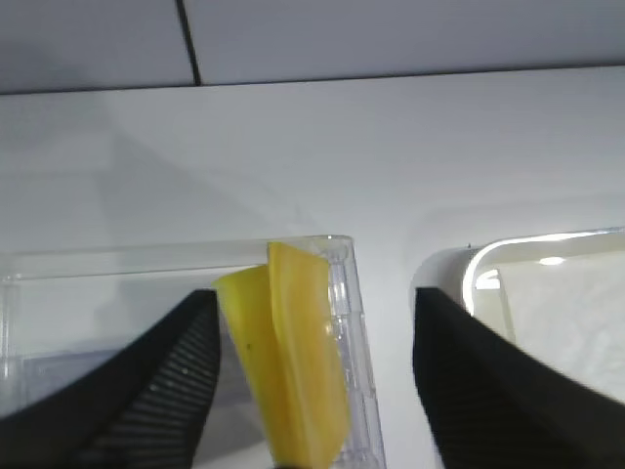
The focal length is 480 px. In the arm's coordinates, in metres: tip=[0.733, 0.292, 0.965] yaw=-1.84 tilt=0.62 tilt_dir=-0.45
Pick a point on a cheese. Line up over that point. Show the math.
Cheese: at (298, 362)
Where the gripper would land: (293, 324)
Error right in the picture ≈ 0.003 m
Error up in the picture ≈ -0.015 m
Picture right, in the arm's axes = (cos(yaw), sin(yaw)) = (cos(-1.84), sin(-1.84)) = (-0.266, -0.964)
Picture up, in the arm's axes = (-sin(yaw), cos(yaw)) = (0.964, -0.266)
Move = error right * picture right + error up * picture up = 0.003 * (-0.266, -0.964) + (-0.015) * (0.964, -0.266) = (-0.015, 0.001) m
Goal = tip + move = (0.733, 0.292) + (-0.015, 0.001) = (0.718, 0.293) m
Distance to move = sqrt((-0.015)^2 + 0.001^2) = 0.015 m
Lined up before the move (within 0.02 m)? 0.015 < 0.02, so yes
